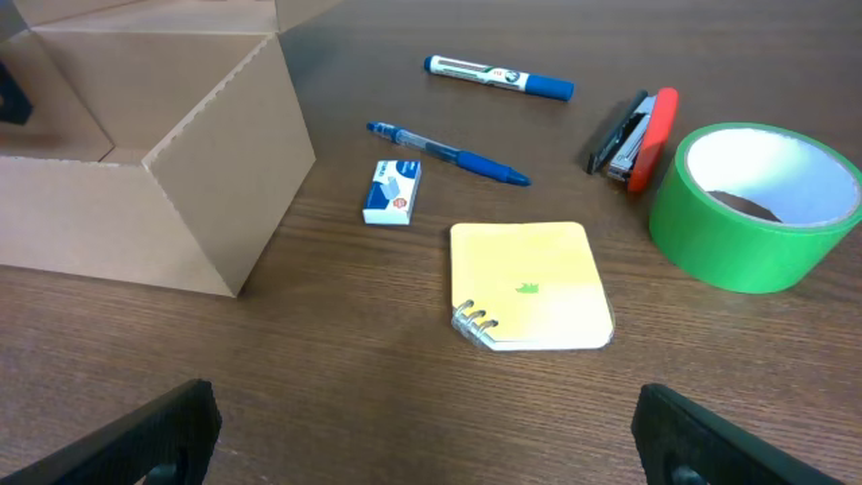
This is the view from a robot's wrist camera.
- the yellow notepad located at column 525, row 274 - width: 0.08 m
- the small white-blue eraser box located at column 391, row 200 - width: 0.03 m
- the yellow notepad located at column 525, row 274 or the blue pen located at column 465, row 159 farther away: The blue pen
- nearest pick (the blue marker located at column 536, row 85, the small white-blue eraser box located at column 391, row 200): The small white-blue eraser box
- depth reading for the green tape roll located at column 758, row 206: 0.28 m
